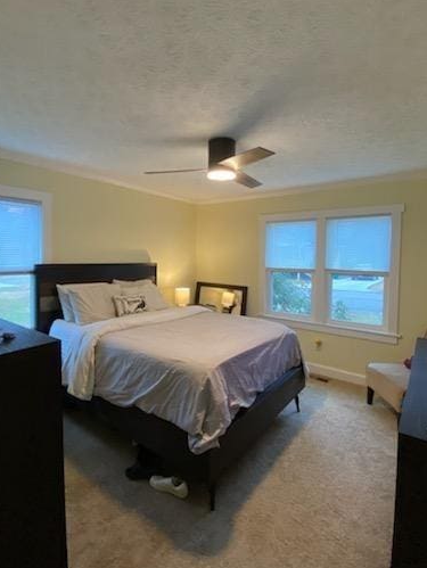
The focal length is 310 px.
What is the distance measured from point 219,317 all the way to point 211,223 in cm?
206

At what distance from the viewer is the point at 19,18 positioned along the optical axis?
1.24 metres

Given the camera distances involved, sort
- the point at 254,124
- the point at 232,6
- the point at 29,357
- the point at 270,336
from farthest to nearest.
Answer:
the point at 270,336 → the point at 254,124 → the point at 232,6 → the point at 29,357

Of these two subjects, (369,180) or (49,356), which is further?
(369,180)

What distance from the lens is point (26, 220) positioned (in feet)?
10.5

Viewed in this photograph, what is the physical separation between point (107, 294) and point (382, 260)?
126 inches

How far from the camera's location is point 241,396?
7.38ft

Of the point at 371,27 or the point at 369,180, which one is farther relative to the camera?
the point at 369,180

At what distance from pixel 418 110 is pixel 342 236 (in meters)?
2.09

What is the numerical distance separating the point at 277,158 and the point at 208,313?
1.89 metres

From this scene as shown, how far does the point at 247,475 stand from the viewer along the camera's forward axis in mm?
2334

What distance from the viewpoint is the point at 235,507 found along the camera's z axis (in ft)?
6.70

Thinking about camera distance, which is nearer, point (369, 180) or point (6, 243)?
point (6, 243)

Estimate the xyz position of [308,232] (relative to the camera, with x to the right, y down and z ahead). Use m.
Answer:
(1.28, -0.71, 4.26)

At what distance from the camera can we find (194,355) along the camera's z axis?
2.21m

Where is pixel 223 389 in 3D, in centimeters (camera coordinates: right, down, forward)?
(6, 67, 206)

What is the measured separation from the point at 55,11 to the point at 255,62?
2.95 feet

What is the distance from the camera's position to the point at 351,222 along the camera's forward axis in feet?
12.8

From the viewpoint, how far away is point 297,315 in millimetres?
4427

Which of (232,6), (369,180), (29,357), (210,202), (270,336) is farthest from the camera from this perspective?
(210,202)

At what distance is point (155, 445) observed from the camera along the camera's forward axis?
2201mm

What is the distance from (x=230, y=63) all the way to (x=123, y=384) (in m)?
2.15

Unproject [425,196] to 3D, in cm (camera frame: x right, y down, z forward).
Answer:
(229, -96, 338)
